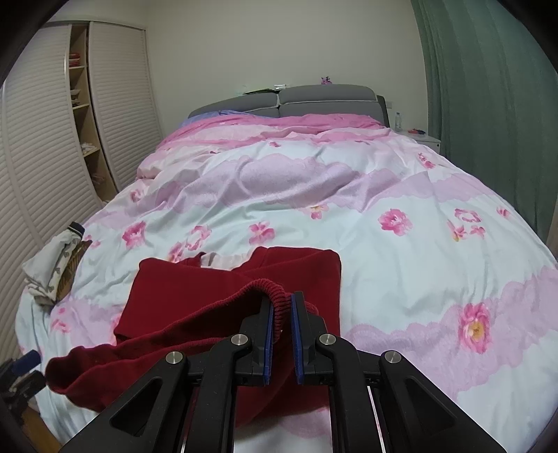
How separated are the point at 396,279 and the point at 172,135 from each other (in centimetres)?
145.1

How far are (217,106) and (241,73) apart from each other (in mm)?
486

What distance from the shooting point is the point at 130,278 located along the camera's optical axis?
1.171 ft

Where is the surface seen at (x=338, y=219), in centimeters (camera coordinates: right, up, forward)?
(11.0, 4.0, 40.7)

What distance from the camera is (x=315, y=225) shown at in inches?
15.25

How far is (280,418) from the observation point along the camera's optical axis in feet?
0.558

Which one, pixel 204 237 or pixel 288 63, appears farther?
pixel 288 63

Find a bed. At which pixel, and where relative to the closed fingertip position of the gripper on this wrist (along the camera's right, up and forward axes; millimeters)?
(401, 195), offset (261, 135, 286)

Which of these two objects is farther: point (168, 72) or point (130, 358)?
point (168, 72)

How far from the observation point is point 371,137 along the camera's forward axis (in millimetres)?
872

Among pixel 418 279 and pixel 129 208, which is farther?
pixel 129 208

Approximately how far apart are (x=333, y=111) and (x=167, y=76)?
1.856 m

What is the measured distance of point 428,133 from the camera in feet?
5.658

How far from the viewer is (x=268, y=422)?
168mm

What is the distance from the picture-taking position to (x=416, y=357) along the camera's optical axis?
0.196 meters

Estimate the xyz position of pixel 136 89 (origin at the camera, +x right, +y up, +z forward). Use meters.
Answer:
(-1.498, 1.551, 1.407)

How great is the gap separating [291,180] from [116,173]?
180.6 centimetres

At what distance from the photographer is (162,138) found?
6.650 feet
